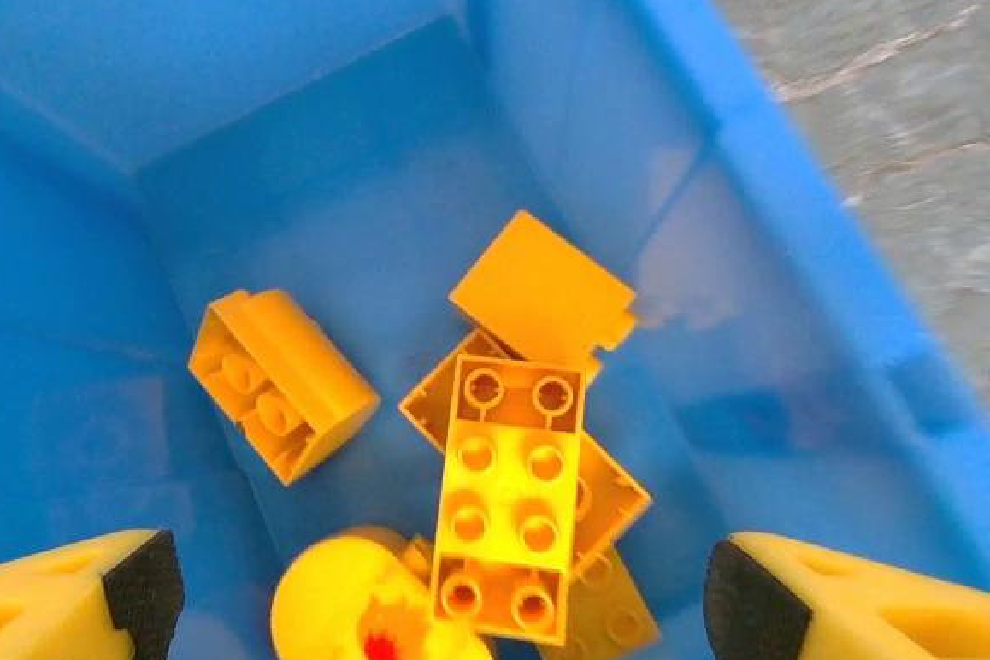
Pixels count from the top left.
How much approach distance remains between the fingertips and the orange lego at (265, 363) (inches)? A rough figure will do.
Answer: about 3 inches
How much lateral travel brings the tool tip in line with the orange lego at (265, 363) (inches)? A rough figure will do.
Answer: 2 inches left
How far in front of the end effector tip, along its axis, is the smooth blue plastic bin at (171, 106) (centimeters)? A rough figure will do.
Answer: about 15 centimeters
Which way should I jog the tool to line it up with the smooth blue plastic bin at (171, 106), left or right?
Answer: left
